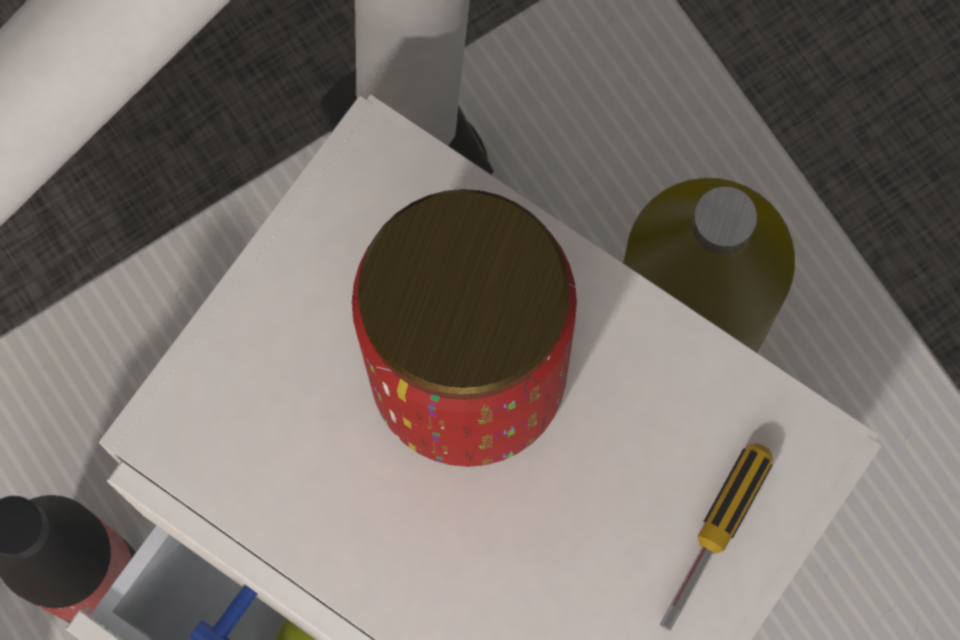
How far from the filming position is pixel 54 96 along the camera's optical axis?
2.947ft

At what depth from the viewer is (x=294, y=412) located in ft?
3.263

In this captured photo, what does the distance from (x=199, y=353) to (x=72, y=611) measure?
0.301m

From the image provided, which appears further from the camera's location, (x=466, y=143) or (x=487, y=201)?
(x=466, y=143)

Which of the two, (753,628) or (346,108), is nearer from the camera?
(753,628)

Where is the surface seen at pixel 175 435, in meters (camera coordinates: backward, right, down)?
(-0.992, -0.137, 0.052)

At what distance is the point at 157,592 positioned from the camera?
1.192 metres

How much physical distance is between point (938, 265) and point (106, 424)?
96.1 centimetres

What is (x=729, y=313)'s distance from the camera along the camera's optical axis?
1.118 meters

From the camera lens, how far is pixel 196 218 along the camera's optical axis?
4.569 ft

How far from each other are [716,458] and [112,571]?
1.340ft

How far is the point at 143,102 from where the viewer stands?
2097mm

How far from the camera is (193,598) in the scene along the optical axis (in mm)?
1208

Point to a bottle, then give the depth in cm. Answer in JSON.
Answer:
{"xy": [58, 554], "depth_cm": 116.4}

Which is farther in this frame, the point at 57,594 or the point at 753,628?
the point at 57,594

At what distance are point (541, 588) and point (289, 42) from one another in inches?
47.89

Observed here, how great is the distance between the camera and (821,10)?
2.113 meters

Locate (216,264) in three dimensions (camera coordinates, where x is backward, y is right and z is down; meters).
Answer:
(-1.386, -0.166, -0.035)
